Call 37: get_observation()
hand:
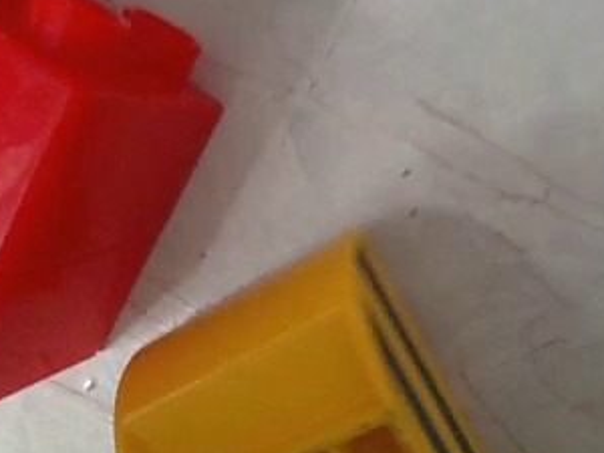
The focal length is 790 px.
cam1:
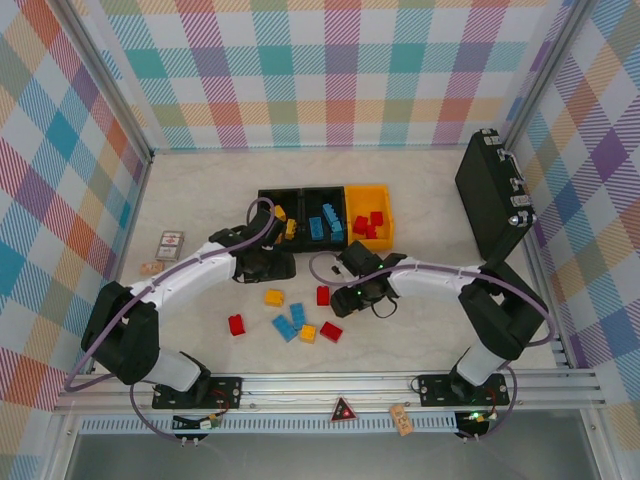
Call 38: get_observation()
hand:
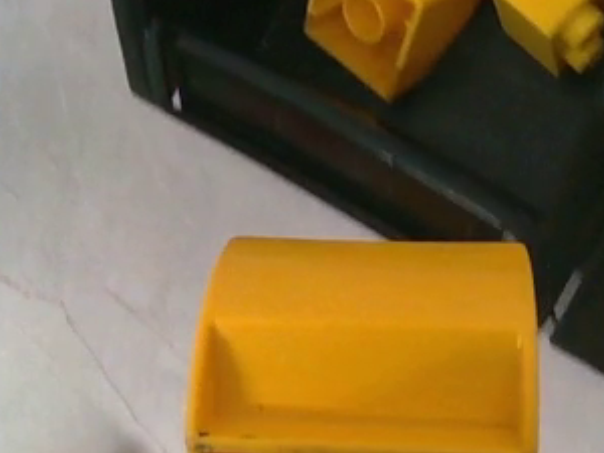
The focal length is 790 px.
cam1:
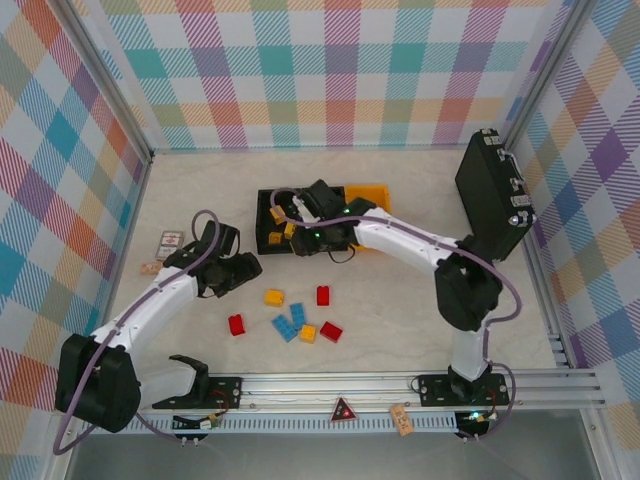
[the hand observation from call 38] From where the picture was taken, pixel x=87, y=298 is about 24.5 cm away.
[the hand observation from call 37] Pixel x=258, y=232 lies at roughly 9.8 cm from the camera.
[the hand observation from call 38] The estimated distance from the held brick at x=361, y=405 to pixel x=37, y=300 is 20.2 cm.
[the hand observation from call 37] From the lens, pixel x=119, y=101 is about 7.5 cm away.
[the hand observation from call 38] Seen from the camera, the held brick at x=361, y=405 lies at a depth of 7.0 cm.
